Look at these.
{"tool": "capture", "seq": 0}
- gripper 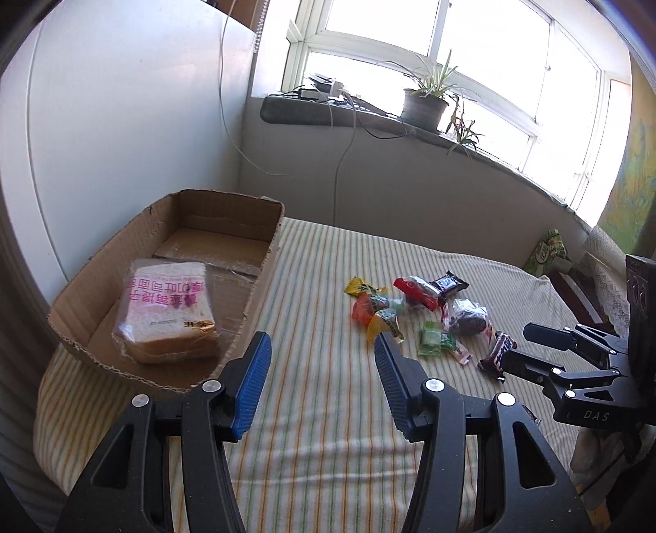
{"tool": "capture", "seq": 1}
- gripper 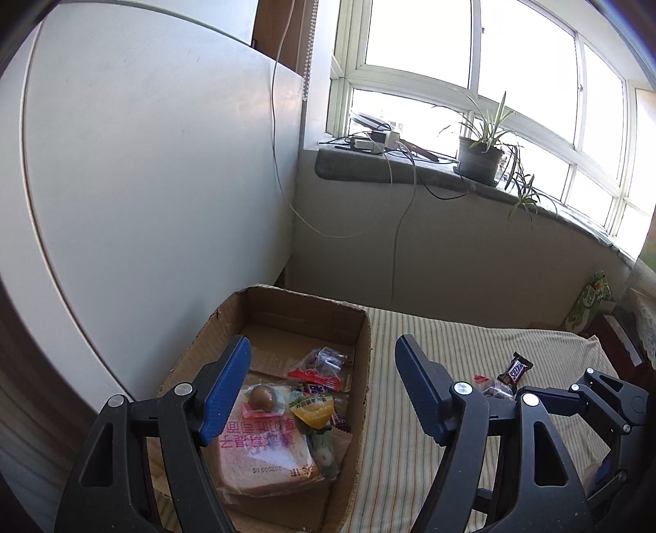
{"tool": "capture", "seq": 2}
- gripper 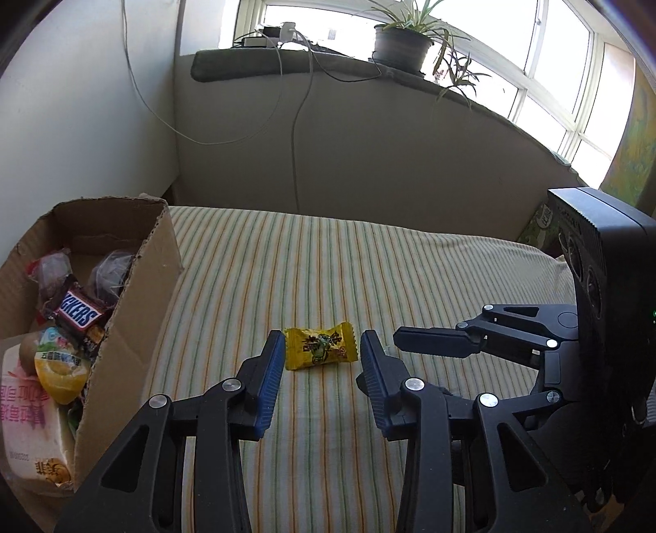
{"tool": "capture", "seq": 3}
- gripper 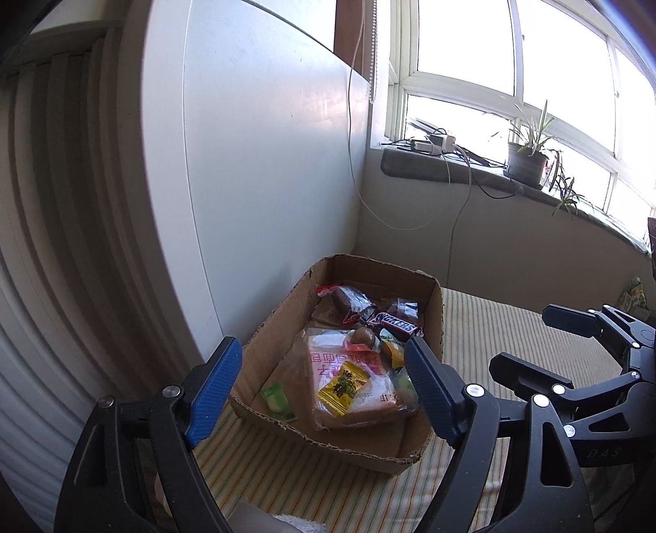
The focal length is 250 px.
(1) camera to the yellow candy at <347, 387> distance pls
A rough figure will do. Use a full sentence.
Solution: The distance from the camera to the yellow candy at <347, 387> is 191 millimetres.
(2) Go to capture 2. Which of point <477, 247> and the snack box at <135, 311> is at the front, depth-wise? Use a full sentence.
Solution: Of point <477, 247> and the snack box at <135, 311>, the camera is closer to the snack box at <135, 311>.
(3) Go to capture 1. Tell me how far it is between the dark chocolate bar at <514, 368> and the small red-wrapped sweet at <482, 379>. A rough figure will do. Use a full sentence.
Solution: The distance of the dark chocolate bar at <514, 368> from the small red-wrapped sweet at <482, 379> is about 66 millimetres.
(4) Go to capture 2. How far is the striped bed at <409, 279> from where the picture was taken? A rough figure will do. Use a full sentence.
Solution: The z-distance from the camera to the striped bed at <409, 279> is 225 millimetres.
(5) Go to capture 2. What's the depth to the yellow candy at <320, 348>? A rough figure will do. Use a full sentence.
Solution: Along the camera's viewing axis, the yellow candy at <320, 348> is 155 millimetres out.
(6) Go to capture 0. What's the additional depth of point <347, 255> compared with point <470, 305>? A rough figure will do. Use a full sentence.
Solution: The front-to-back separation from point <470, 305> back to point <347, 255> is 75 millimetres.
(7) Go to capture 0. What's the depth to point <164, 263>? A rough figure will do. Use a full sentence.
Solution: The range from the camera to point <164, 263> is 217 millimetres.
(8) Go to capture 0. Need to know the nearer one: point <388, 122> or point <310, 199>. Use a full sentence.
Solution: Of point <388, 122> and point <310, 199>, the shallower in depth is point <388, 122>.
